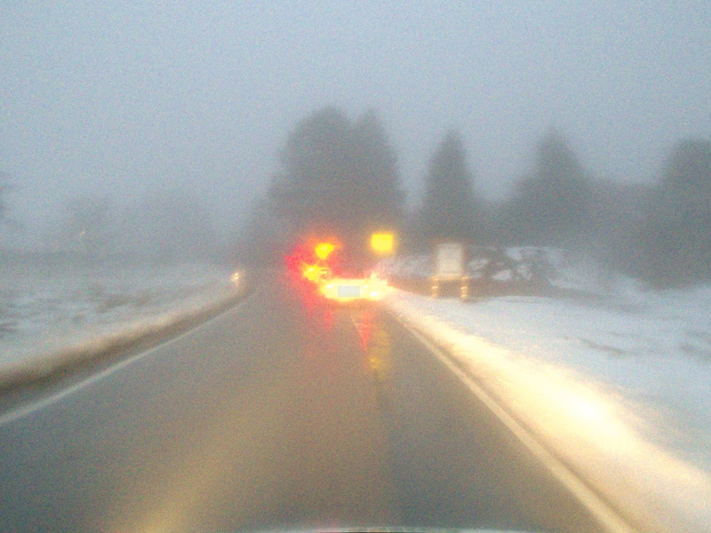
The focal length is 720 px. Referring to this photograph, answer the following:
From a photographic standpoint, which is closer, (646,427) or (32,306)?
(646,427)

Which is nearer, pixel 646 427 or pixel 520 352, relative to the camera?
pixel 646 427

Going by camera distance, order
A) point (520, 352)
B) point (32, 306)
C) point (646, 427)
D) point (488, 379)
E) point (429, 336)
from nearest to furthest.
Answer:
point (646, 427) < point (488, 379) < point (520, 352) < point (429, 336) < point (32, 306)

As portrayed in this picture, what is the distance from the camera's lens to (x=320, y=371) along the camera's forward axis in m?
10.1

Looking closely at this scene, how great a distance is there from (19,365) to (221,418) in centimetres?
405

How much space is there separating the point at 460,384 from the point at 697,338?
412 inches

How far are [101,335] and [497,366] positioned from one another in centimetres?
746

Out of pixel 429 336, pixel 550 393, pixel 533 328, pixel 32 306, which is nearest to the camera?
pixel 550 393

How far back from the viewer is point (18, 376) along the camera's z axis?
953 cm

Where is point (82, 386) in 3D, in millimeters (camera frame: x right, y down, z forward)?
(-3448, 1445, 9138)

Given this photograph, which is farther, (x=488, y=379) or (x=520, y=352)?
(x=520, y=352)

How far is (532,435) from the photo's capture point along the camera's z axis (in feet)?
21.4

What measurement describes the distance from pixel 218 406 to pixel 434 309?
14077 mm

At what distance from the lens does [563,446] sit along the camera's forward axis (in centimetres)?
632

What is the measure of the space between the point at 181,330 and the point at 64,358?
5.83 meters

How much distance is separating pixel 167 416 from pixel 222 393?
4.33ft

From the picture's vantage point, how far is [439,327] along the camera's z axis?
53.6 feet

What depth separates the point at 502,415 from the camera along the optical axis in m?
7.41

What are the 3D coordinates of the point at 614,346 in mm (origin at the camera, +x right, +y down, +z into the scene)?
(5030, 1483, 13866)

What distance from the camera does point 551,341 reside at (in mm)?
14845

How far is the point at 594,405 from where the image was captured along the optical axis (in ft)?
22.6

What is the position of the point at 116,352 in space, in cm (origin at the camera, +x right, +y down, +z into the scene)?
(-412, 141, 1249)

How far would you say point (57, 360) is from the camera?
1066 centimetres
